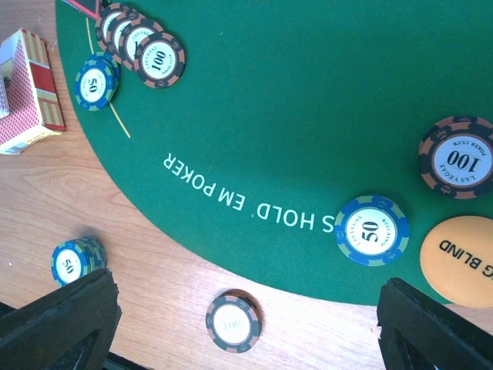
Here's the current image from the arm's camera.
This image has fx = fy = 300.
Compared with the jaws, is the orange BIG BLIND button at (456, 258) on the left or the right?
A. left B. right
B. right
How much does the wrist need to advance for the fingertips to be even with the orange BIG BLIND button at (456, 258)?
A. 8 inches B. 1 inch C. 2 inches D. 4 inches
C. 2 inches
